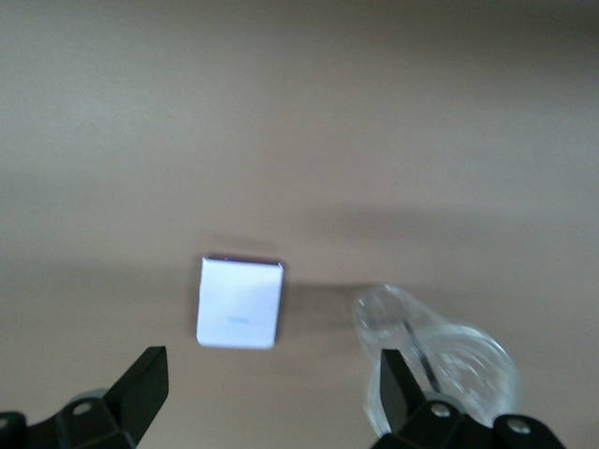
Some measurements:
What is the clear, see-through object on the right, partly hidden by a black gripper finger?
Cup
Find the distance between the surface at (471, 291) and the camera. [cm]
about 37.6 centimetres
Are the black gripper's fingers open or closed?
The gripper's fingers are open.
is the spot at (239, 303) further away than 20 centimetres from cam
True or false?
true
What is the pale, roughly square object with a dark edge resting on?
It is resting on a plain beige surface.
Give me the range from the camera to the surface at (367, 65). [cm]
about 33.1 centimetres
